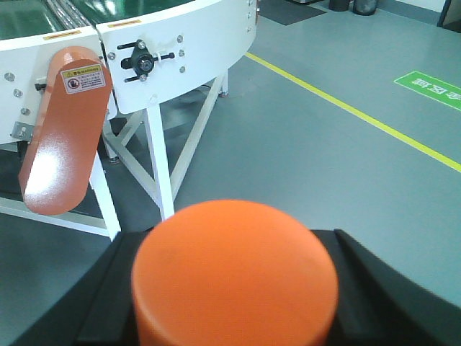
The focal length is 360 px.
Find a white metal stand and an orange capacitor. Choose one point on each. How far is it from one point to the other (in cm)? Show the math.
White metal stand: pixel (162, 187), depth ≈ 118.7 cm
Orange capacitor: pixel (56, 167), depth ≈ 77.7 cm
Gap across the image ≈ 16.6 cm
Depth gap = 118.7 - 77.7 = 41.0 cm
Straight-line distance = √(gap across the image² + depth gap²) = √(16.6² + 41.0²) = 44.2 cm
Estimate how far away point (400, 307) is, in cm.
8.7
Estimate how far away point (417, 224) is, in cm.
149.1
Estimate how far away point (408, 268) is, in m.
1.329
